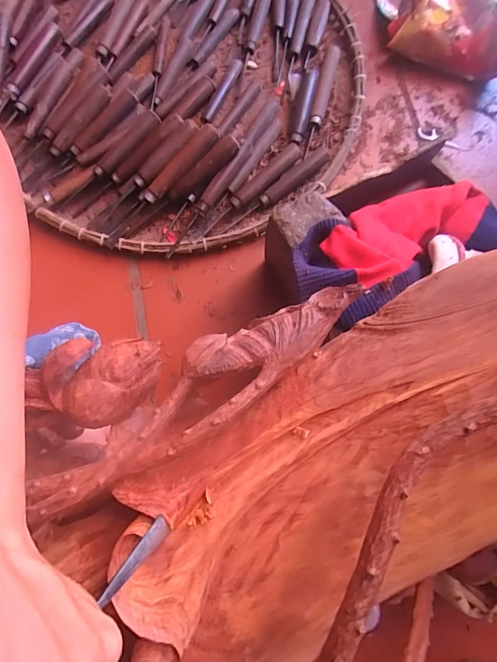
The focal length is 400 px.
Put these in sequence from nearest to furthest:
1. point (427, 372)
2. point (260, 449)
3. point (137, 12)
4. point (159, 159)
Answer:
point (427, 372) → point (260, 449) → point (159, 159) → point (137, 12)

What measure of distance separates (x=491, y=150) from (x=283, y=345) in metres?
0.486

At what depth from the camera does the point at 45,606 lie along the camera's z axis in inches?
5.41

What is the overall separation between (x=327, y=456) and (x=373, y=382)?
4.4cm

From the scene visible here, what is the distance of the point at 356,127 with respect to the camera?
0.501 m

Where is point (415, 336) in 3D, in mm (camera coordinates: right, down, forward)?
(85, 2, 206)

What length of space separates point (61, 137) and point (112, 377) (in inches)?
16.37

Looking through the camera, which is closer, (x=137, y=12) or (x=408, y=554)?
(x=408, y=554)

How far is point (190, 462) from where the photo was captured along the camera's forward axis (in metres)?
0.227

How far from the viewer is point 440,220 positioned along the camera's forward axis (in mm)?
362

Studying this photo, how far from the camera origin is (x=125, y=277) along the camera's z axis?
0.491 m

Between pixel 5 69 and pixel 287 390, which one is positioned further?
pixel 5 69

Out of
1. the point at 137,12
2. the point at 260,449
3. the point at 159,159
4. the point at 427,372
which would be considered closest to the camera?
the point at 427,372

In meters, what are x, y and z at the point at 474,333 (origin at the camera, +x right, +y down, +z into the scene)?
(0.108, 0.001, 0.193)

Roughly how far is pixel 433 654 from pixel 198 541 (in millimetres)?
361

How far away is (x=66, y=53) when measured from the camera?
0.509m

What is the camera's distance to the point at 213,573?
0.690ft

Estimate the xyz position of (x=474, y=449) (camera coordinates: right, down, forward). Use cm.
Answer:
(10.3, 5.3, 18.8)

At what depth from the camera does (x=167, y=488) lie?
0.221m

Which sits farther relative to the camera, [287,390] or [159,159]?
[159,159]

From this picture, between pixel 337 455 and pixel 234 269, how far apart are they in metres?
0.328

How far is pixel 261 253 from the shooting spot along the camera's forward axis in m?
0.492

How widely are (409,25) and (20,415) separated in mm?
619
